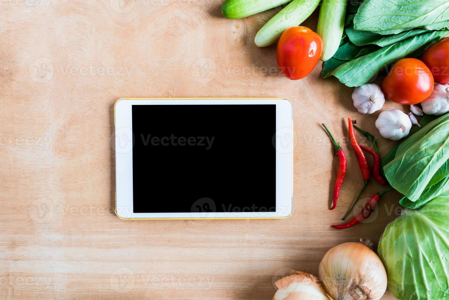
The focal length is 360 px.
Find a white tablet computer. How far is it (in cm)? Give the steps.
Location: (203, 159)
Endpoints: (115, 159), (292, 157)
Size in the image = sqrt((292 - 115)**2 + (159 - 157)**2) = 177 px
Actual size ~ 20.4 cm
Distance from the camera = focal length * actual size / size in the image = 360 * 20.4 / 177 = 41.5 cm
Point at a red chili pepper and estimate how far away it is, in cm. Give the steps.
Location: (360, 162)
Endpoints: (347, 215), (348, 118)
Size in the image = sqrt((348 - 347)**2 + (215 - 118)**2) = 97 px
Actual size ~ 11.5 cm
Distance from the camera = focal length * actual size / size in the image = 360 * 11.5 / 97 = 42.7 cm
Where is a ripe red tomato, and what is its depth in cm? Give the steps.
Location: (298, 51)
Endpoints: (289, 78), (306, 27)
Size in the image = sqrt((306 - 289)**2 + (78 - 27)**2) = 54 px
Actual size ~ 5.8 cm
Distance from the camera = focal length * actual size / size in the image = 360 * 5.8 / 54 = 38.7 cm
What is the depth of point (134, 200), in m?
0.415
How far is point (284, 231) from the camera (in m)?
0.429
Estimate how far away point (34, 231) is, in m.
0.425
